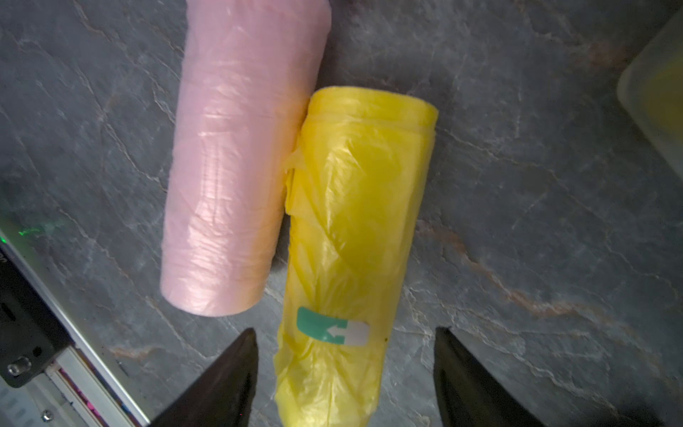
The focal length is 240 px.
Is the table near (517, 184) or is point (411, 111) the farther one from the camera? table near (517, 184)
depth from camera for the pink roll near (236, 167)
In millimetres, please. 91
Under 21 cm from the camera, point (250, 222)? Yes.
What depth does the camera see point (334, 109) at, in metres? 0.083
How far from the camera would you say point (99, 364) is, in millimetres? 184
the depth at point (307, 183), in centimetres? 9.0
